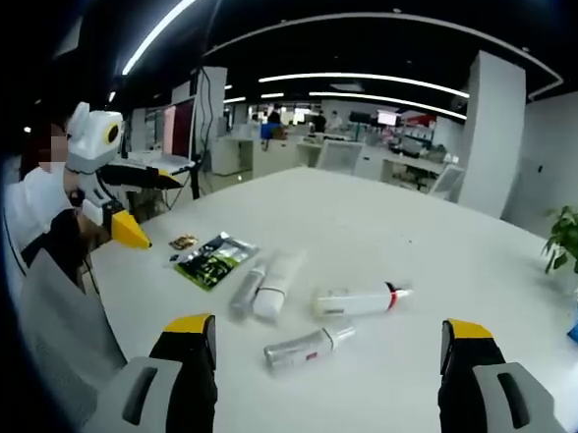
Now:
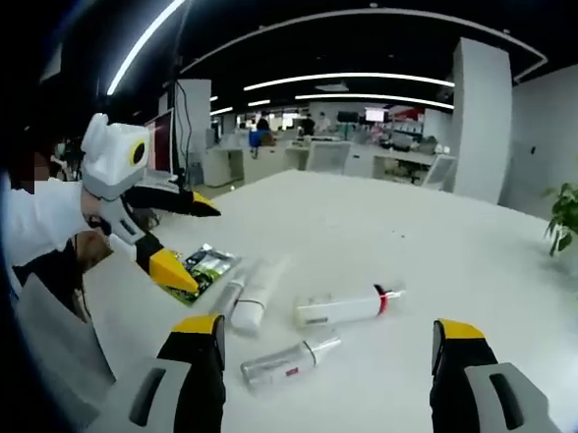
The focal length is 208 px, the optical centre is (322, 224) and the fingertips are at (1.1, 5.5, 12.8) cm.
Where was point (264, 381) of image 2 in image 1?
[286, 363]
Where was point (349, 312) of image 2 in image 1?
[363, 306]
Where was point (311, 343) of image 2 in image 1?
[329, 330]
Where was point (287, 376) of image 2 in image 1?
[307, 360]
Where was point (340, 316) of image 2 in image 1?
[354, 309]
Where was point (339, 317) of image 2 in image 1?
[353, 310]
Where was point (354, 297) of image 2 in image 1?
[368, 293]
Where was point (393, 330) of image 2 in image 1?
[402, 325]
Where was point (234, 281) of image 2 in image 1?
[255, 269]
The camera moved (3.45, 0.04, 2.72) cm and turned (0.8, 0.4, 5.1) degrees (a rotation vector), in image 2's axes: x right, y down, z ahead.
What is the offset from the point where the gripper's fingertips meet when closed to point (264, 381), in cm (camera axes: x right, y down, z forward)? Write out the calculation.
Match in image 1: (286, 363)
Lens distortion: too large to triangulate
Depth by eye ~ 17.3 cm
Right of the camera ~ -6.3 cm
Down from the camera ~ 17.2 cm
From the fingertips = (right, down, depth) - fingertips = (-6.3, 17.2, 17.3) - (1.1, 5.5, 12.8) = (-7.4, 11.7, 4.5) cm
Between the fingers? no
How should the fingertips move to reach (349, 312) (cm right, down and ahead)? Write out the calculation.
Match in image 1: (363, 306)
Lens distortion: too large to triangulate
Depth by eye ~ 26.4 cm
Right of the camera ~ 3.7 cm
Down from the camera ~ 12.0 cm
From the fingertips = (right, down, depth) - fingertips = (3.7, 12.0, 26.4) - (1.1, 5.5, 12.8) = (2.6, 6.5, 13.6) cm
Between the fingers? no
